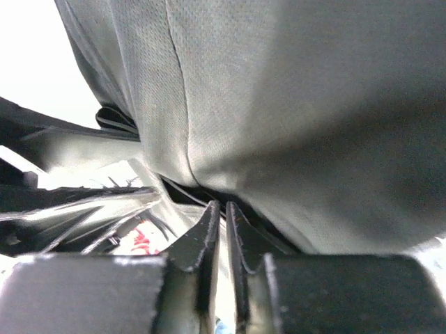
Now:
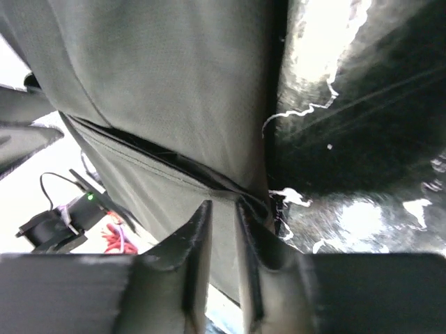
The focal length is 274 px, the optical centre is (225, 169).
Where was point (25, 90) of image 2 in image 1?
[95, 119]
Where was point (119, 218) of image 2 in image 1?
[153, 227]
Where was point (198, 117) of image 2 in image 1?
[325, 213]
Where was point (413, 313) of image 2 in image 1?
on the gripper
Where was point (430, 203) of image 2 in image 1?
out of view
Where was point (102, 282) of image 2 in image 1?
on the gripper
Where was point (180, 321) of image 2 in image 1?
on the gripper
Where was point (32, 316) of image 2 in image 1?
on the gripper
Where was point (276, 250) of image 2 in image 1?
on the gripper
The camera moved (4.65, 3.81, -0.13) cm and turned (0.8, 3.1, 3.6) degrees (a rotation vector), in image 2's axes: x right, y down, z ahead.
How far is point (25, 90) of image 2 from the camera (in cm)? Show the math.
Match in image 1: (95, 119)
Lens distortion: small
Corrected for the turn = (95, 119) rotated by (-0.8, -3.1, -3.6) degrees = (74, 131)
Parallax in x = 74 - 25 = 49 px
Pixels from centre = 74 - 225 = -151 px
Depth = (focal length * move right - pixels from centre * move ahead) / parallax = (274 * 4.65 - (-151) * (-0.13)) / 49 = (1274.1 - 19.63) / 49 = 1254.47 / 49 = 25.6 cm
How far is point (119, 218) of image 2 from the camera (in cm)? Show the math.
Match in image 1: (153, 227)
Lens distortion: small
Corrected for the turn = (153, 227) rotated by (-0.8, -3.1, -3.6) degrees = (141, 237)
Parallax in x = 141 - 119 = 22 px
Pixels from centre = 141 - 225 = -84 px
Depth = (focal length * move right - pixels from centre * move ahead) / parallax = (274 * 4.65 - (-84) * (-0.13)) / 22 = (1274.1 - 10.92) / 22 = 1263.18 / 22 = 57.4 cm
